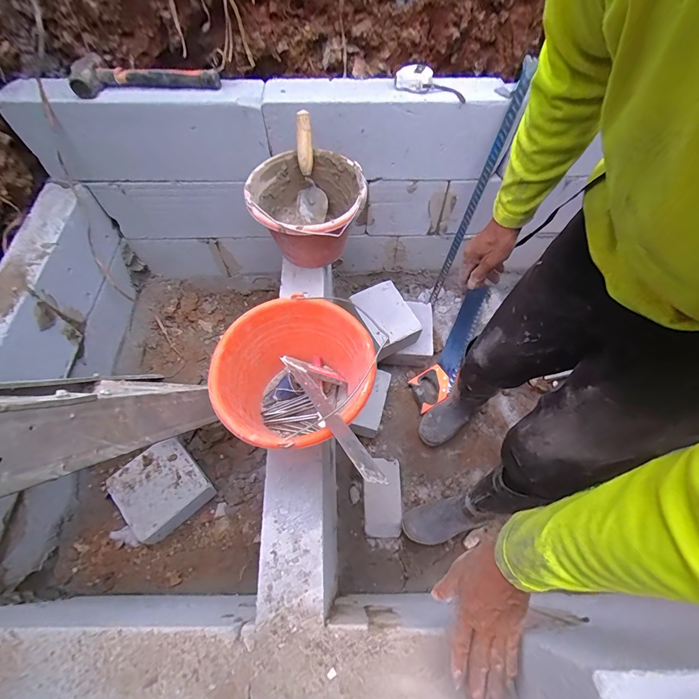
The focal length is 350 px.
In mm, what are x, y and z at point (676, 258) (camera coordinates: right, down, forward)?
(234, -65, 248)

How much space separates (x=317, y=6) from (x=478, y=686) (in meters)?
1.274

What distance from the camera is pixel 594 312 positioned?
488 mm

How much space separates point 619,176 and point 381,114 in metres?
0.717

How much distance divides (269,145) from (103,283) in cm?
67.5

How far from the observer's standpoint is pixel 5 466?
287 millimetres

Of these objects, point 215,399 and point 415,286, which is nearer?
point 215,399

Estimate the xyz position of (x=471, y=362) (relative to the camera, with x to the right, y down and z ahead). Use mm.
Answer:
(248, 26, 704)

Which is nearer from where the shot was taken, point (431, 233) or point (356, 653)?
point (356, 653)

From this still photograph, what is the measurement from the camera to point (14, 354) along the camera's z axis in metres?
0.766

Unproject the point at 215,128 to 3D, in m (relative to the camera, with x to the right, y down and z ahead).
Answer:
(-0.333, -0.550, 0.863)

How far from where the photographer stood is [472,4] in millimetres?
760

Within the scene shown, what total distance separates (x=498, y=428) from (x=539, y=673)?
2.421ft

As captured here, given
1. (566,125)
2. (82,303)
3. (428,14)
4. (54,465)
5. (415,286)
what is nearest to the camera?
(54,465)

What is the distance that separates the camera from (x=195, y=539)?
3.092ft

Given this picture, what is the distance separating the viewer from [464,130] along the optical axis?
2.788 ft

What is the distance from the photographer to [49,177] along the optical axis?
96.4cm

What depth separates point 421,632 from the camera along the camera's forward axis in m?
0.489

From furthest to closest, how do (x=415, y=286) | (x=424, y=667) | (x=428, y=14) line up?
(x=415, y=286) > (x=428, y=14) > (x=424, y=667)

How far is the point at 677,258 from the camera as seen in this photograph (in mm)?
246

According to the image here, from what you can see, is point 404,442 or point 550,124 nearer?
point 550,124

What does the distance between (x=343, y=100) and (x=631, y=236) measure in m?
0.764

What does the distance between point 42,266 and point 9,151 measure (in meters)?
0.315
